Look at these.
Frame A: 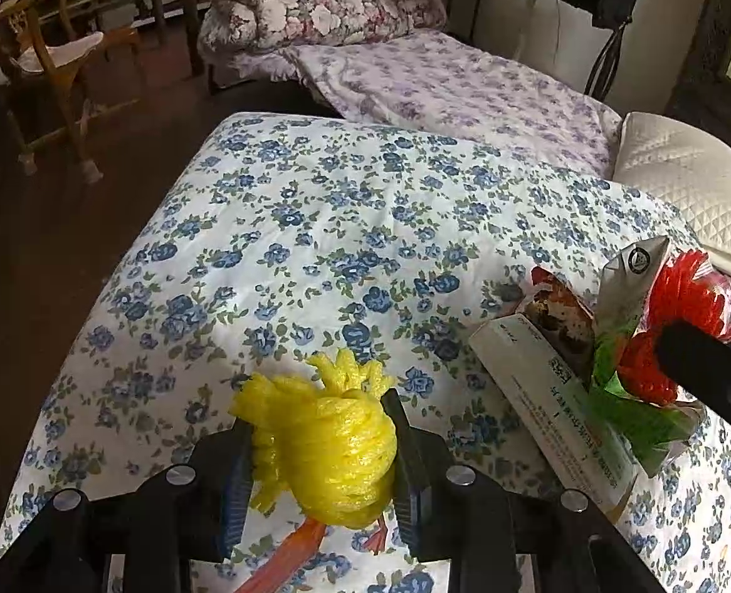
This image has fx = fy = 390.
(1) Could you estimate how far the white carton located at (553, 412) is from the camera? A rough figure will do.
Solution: That's 14 centimeters.
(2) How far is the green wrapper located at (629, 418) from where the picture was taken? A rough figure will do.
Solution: 12 centimeters or so.
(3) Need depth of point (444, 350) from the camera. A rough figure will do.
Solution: 19 centimeters from the camera.
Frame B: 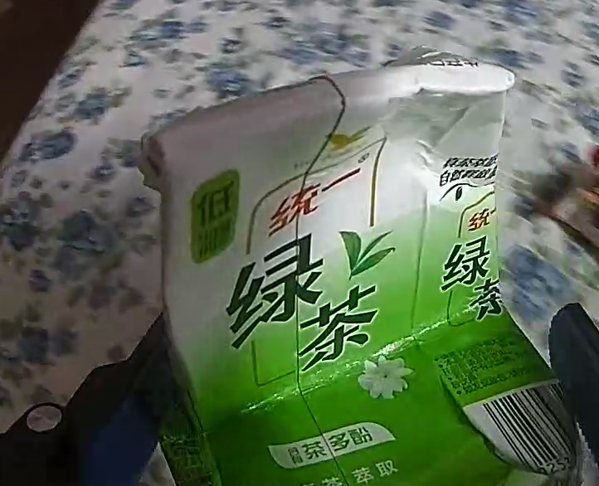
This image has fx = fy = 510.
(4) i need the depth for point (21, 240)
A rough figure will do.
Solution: 18 centimeters.
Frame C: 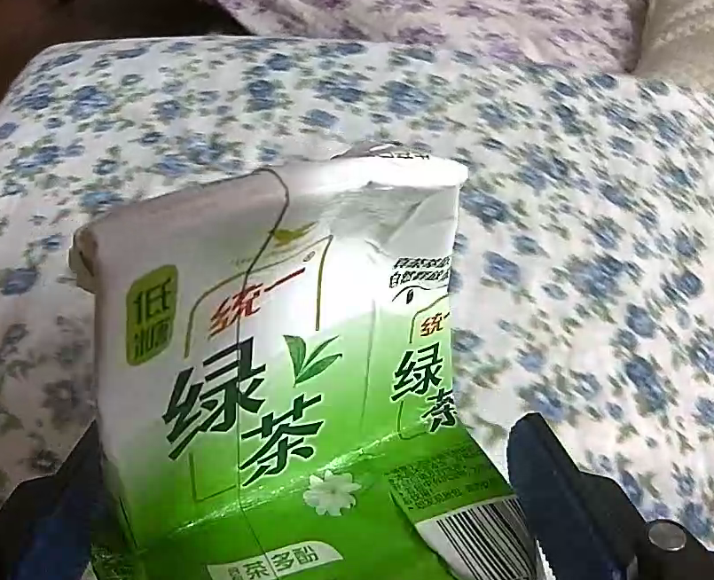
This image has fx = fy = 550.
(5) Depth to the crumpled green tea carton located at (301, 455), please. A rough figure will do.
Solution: Looks like 10 centimeters.
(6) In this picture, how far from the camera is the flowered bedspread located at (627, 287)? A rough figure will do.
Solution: Close to 21 centimeters.
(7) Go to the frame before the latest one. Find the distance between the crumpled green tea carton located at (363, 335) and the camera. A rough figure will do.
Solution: Depth: 11 centimeters.
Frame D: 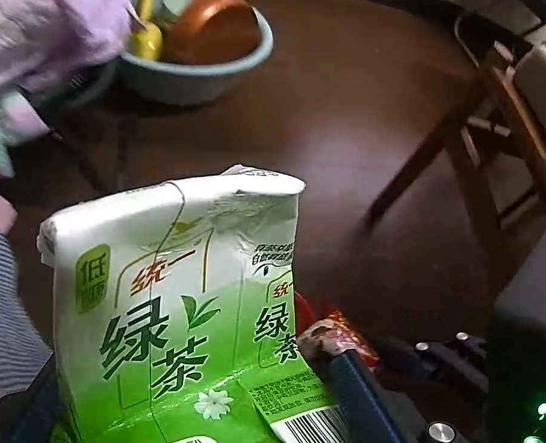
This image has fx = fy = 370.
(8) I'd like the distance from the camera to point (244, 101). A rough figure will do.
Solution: Maybe 83 centimeters.
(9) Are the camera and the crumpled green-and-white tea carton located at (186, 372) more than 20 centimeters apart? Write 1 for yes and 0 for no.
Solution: 0
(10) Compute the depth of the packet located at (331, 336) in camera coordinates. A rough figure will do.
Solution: The camera is 20 centimeters from the packet located at (331, 336).
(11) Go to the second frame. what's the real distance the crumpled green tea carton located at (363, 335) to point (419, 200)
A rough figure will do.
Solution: It's about 3 centimeters.
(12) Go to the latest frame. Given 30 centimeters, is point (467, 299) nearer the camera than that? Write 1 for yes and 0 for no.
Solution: 0
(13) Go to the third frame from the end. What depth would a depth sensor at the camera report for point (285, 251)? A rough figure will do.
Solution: 9 centimeters, roughly.
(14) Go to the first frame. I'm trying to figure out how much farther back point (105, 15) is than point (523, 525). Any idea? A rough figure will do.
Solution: I'd say 175 centimeters.
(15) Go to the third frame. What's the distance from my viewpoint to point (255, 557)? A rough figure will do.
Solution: It's 9 centimeters away.
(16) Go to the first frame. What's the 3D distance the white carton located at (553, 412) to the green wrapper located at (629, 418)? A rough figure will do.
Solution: Just about 3 centimeters.
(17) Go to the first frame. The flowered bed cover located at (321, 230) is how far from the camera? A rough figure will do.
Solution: Approximately 23 centimeters.
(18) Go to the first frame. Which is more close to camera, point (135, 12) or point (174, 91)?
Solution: That's point (174, 91).
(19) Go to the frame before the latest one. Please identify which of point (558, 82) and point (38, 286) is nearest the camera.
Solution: Point (38, 286) is in front.
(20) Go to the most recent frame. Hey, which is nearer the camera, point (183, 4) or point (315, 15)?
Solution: Pretty sure it's point (183, 4).
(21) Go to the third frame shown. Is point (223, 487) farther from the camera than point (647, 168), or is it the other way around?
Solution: Point (647, 168) is deeper.
